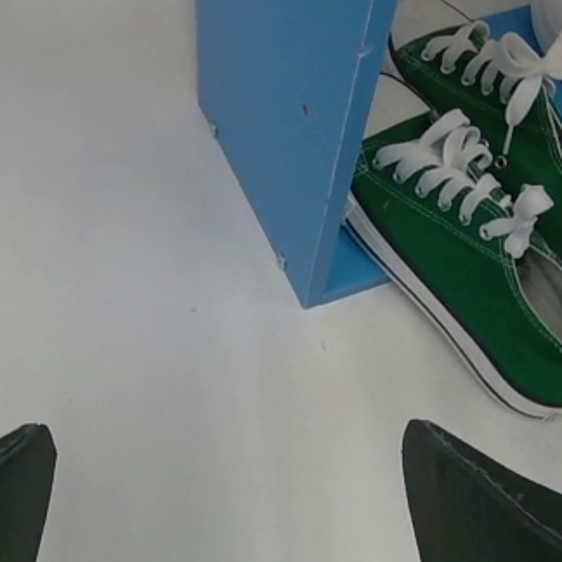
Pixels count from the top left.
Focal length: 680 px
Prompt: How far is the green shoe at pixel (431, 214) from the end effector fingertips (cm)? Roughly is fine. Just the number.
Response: 30

